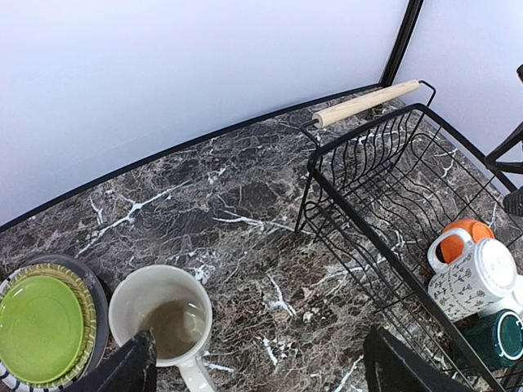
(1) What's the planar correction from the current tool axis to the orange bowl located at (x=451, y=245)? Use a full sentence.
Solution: The sideways and vertical offset from the gripper's axis to the orange bowl located at (x=451, y=245) is 32.1 centimeters to the right and 14.0 centimeters down.
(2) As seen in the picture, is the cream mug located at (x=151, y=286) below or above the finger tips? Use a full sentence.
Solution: The cream mug located at (x=151, y=286) appears above the finger tips in the picture.
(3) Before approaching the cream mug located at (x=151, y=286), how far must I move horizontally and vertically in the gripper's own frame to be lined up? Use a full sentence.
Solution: Aligning the claw with the cream mug located at (x=151, y=286) in the gripper frame takes 10.4 centimeters to the left and 9.6 centimeters down.
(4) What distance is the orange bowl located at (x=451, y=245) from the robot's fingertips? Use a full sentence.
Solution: The gap from the gripper tips to the orange bowl located at (x=451, y=245) is around 43.3 centimeters.
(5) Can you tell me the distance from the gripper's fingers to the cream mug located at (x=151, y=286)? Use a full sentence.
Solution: The straight-line distance between the gripper tips and the cream mug located at (x=151, y=286) is 19.4 centimeters.
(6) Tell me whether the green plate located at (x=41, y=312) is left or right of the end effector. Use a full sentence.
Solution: Compared with the jaws, the green plate located at (x=41, y=312) is off to the left.
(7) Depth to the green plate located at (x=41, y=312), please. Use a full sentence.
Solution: Relative to the camera, the green plate located at (x=41, y=312) sits at a depth of 27.6 centimeters.
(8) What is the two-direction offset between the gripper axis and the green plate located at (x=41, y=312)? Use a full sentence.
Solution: The alignment correction needed for the green plate located at (x=41, y=312) in gripper coordinates is 28.7 centimeters to the left and 16.5 centimeters down.
